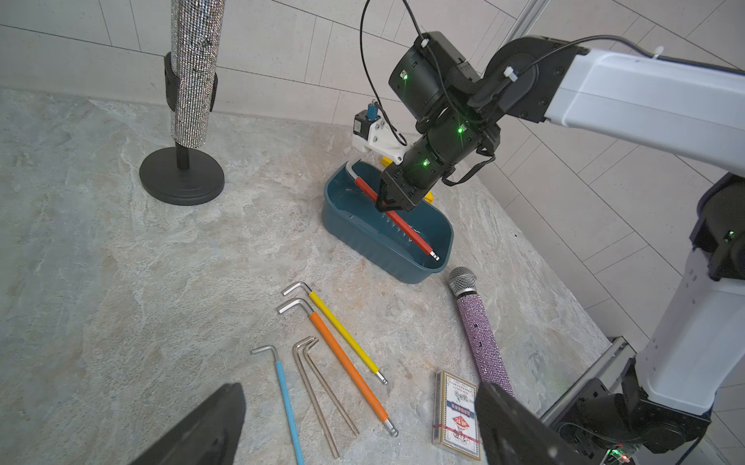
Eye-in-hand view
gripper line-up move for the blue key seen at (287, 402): 8.3 centimetres left, then 18.8 centimetres down
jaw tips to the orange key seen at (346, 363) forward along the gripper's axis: 16.5 centimetres
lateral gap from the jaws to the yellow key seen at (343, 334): 2.7 centimetres left
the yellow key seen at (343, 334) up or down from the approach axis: down
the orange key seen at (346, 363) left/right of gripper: left
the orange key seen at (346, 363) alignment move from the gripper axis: 2.2 centimetres left, then 18.8 centimetres down
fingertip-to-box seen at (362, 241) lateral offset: 0.2 centimetres left
